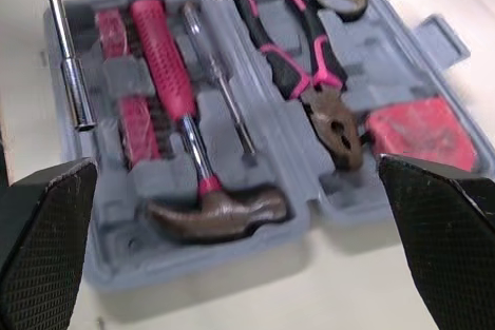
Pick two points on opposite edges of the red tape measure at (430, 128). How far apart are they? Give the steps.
True span ≈ 5.9 cm
Endpoints: (366, 117), (469, 136)
Span in pixels = √((469 − 366)² + (136 − 117)²) = 105 px
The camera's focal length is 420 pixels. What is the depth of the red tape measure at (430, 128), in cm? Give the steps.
Depth = focal length × true span / span in pixels = 420 × 5.9 / 105 = 23.6 cm
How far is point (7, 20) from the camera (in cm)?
29.9
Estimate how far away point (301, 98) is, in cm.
26.0
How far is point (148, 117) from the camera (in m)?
0.247
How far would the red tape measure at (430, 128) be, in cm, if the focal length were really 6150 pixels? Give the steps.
Depth = focal length × true span / span in pixels = 6150 × 5.9 / 105 = 345.6 cm
